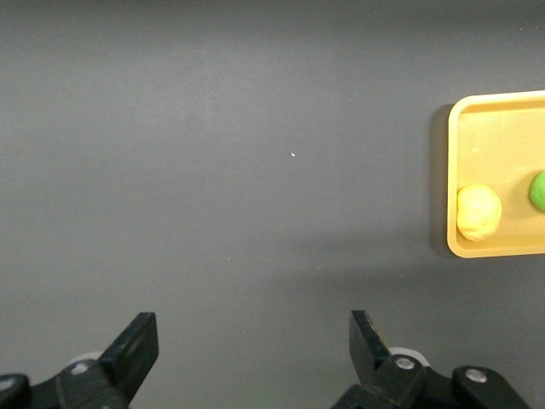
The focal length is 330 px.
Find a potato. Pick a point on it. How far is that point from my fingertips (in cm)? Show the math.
Where the fingertips would meet: at (254, 333), depth ~ 16.4 cm
Potato: at (477, 212), depth ~ 51.9 cm
Forward = object depth - fingertip depth = 51.9 - 16.4 = 35.5 cm
Right of the fingertips ~ 33.1 cm
Down from the fingertips ~ -5.5 cm
Distance = sqrt(forward**2 + right**2 + down**2) = sqrt(35.5**2 + 33.1**2 + (-5.5)**2) = 48.8 cm
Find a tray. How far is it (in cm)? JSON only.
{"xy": [485, 106], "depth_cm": 52.8}
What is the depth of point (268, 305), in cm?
60.7
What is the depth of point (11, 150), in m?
0.571
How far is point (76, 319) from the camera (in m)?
0.620
